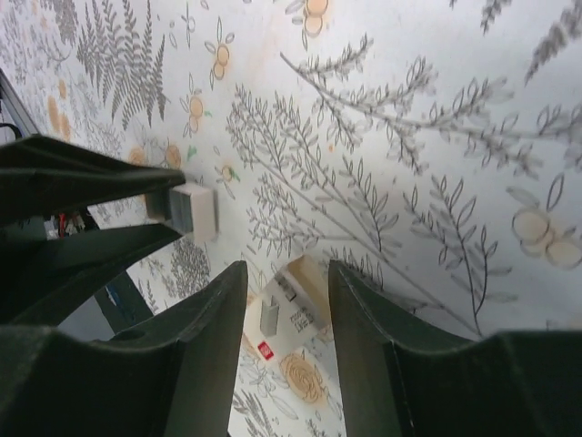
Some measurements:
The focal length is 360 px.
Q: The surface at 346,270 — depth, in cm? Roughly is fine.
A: 13
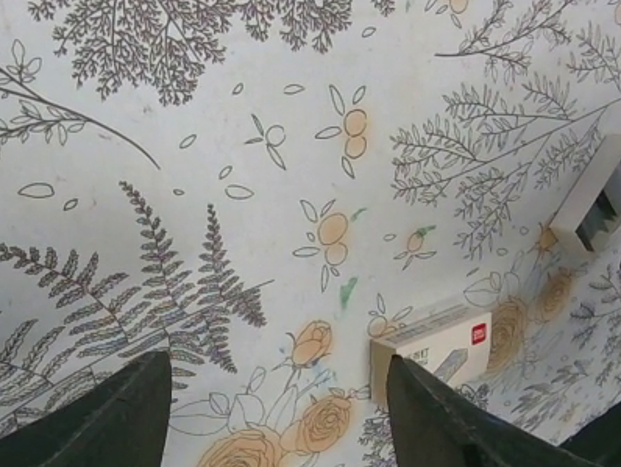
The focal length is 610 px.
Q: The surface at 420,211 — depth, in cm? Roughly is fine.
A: 24
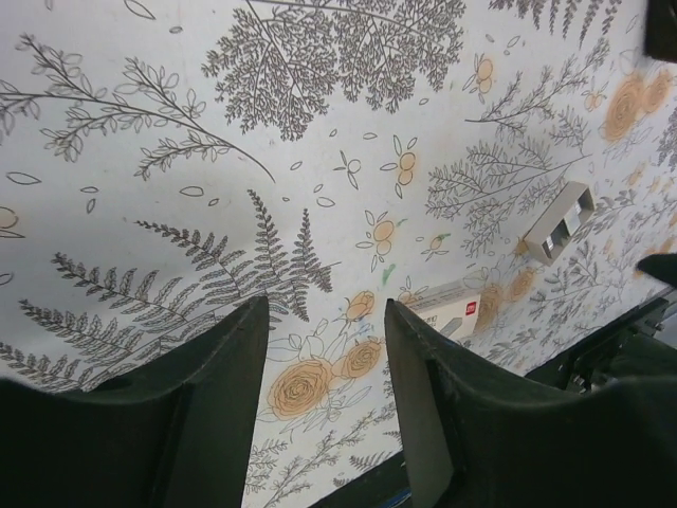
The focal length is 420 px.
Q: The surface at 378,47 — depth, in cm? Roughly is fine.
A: 17
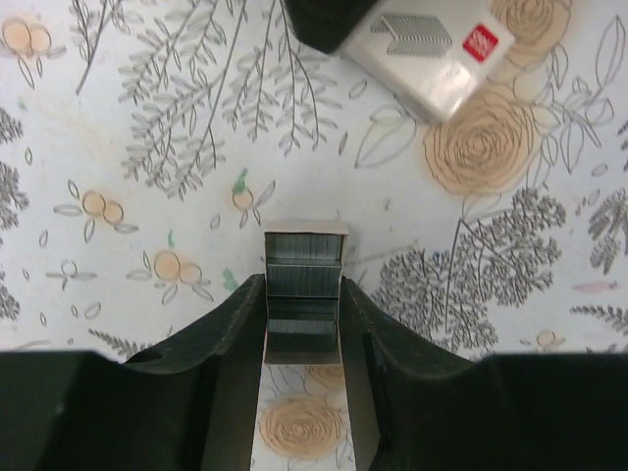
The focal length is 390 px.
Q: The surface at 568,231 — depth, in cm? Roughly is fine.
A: 15
